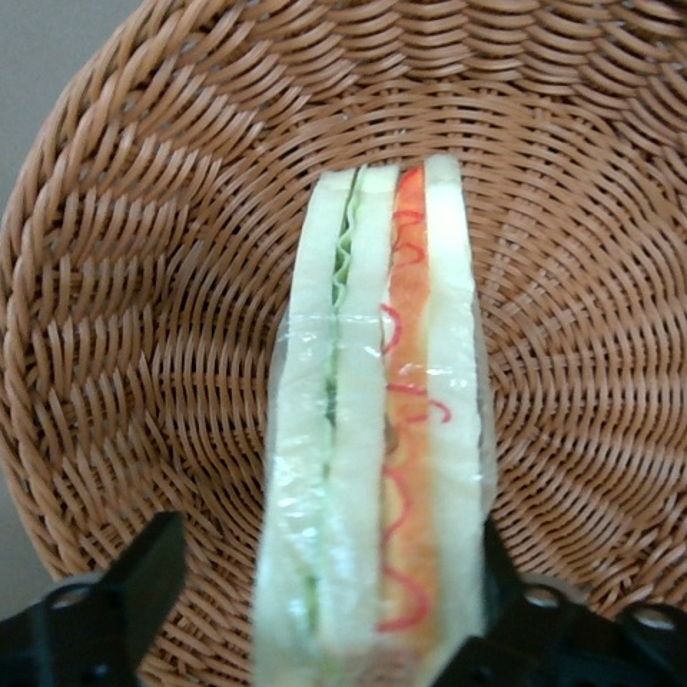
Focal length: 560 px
The wrapped sandwich at (379,387) is located 2.1 inches from the end effector's fingertips.
The gripper is lined up with the basket at (108,286) once it moves 3.0 inches to the left and 2.7 inches up.
